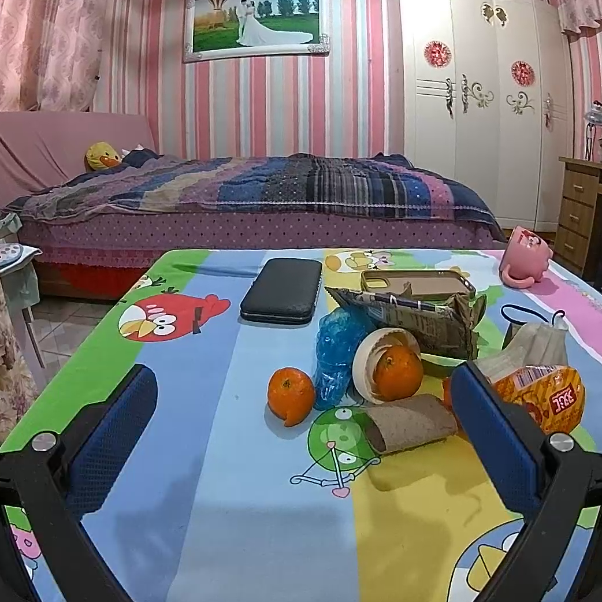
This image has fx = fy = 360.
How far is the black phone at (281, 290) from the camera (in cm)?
44.2
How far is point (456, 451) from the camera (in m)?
0.207
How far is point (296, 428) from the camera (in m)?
0.240
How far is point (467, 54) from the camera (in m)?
2.177
